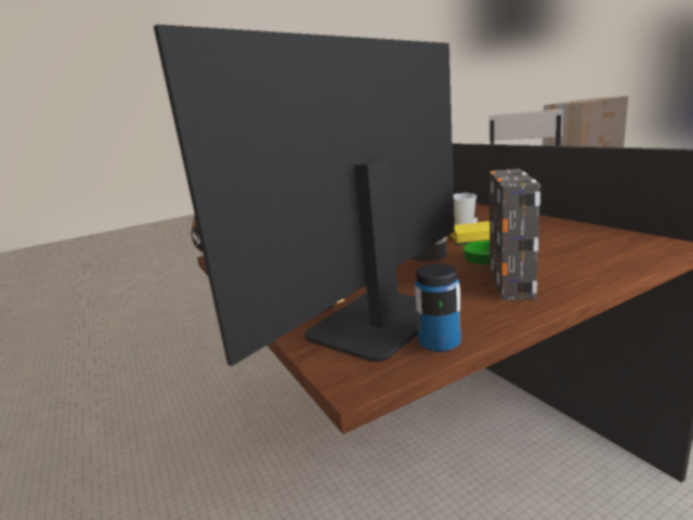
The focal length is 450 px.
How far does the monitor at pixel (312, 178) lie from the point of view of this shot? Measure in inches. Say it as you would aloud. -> Twenty-four inches.
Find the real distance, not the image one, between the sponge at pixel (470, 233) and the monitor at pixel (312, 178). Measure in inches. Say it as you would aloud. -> Twenty-five inches.
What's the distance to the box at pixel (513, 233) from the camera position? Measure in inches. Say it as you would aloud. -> Thirty-one inches.
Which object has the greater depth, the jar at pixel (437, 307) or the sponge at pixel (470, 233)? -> The sponge.
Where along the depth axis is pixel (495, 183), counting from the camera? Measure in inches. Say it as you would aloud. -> Thirty-three inches.
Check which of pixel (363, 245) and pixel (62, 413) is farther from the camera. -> Pixel (62, 413).
